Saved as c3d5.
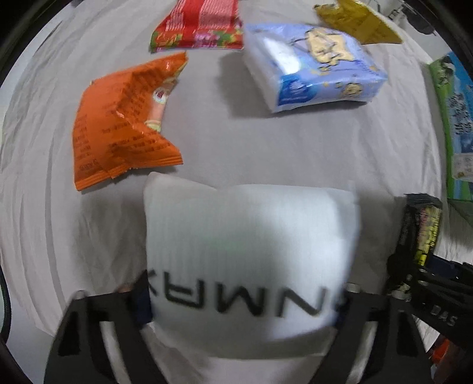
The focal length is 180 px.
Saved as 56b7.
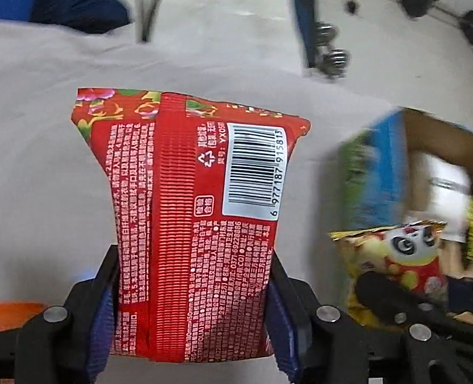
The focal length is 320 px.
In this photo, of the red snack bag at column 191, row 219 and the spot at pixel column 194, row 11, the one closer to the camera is the red snack bag at column 191, row 219.
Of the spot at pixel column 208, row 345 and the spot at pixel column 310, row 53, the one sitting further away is the spot at pixel column 310, row 53.
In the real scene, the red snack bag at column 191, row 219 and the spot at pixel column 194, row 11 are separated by 84.4 cm, point to point.
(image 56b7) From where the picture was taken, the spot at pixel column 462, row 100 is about 171.3 cm away.
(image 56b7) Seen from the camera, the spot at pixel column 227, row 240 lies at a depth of 9.6 cm.
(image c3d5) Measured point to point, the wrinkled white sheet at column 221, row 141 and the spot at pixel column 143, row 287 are 10.0 cm apart.
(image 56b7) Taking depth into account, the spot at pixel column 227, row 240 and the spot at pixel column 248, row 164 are 2.3 cm apart.
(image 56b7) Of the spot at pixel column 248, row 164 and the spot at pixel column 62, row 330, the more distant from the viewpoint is the spot at pixel column 248, row 164.
